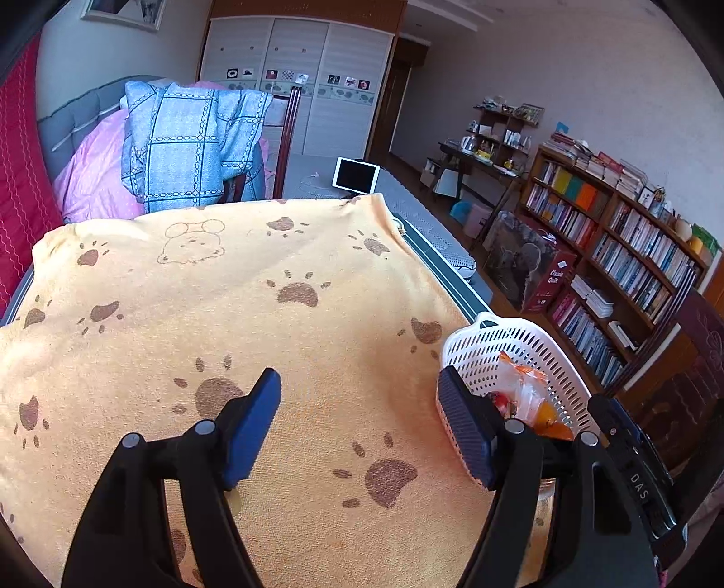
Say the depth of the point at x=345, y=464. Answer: 0.19 m
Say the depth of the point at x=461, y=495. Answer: 0.18 m
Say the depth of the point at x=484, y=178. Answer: 2.69 m
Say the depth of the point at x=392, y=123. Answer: 4.62 m
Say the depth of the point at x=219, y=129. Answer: 0.51 m
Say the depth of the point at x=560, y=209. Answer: 1.66 m
